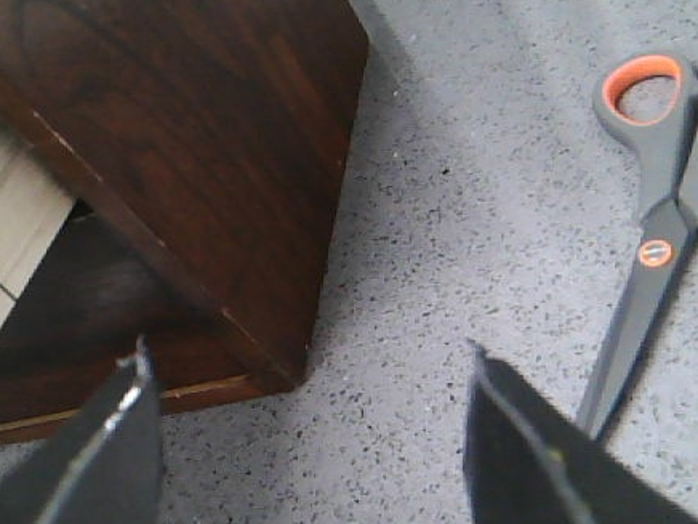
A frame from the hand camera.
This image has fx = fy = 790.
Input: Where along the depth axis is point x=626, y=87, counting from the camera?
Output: Approximately 34.6 centimetres.
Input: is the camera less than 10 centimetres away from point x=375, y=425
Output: No.
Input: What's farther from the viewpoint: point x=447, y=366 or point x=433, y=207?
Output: Point x=433, y=207.
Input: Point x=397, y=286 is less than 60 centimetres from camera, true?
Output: Yes.
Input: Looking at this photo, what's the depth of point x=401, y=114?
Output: Approximately 41.9 centimetres.
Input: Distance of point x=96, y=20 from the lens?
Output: Approximately 24.2 centimetres.
